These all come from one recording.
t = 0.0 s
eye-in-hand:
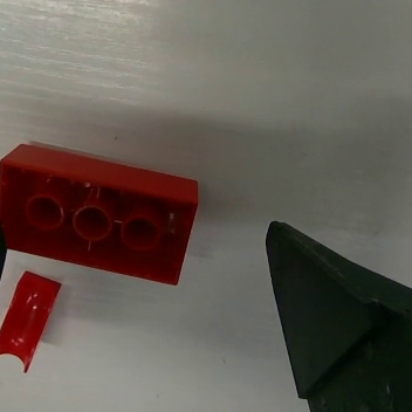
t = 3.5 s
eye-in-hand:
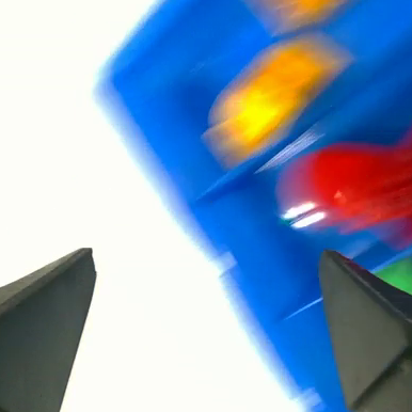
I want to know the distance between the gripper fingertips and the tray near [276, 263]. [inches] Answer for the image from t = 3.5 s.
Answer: Something like 5.1 inches.
